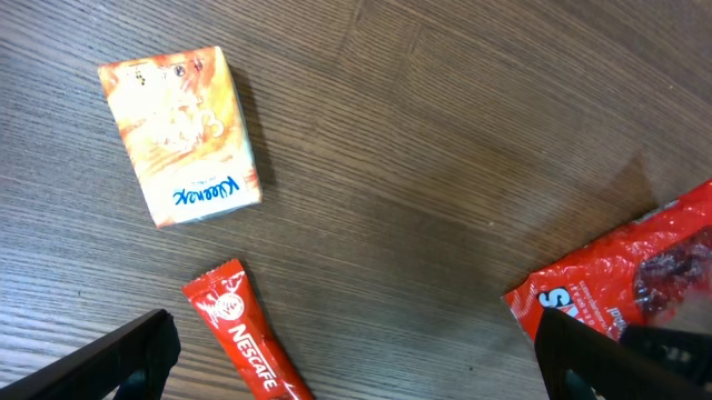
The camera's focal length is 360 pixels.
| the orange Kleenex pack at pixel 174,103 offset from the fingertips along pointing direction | 0.090 m |
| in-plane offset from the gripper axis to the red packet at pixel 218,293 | left by 0.074 m / down by 0.059 m |
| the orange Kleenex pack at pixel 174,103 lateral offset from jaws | left by 0.080 m |
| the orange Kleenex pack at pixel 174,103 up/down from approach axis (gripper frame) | up by 0.041 m |
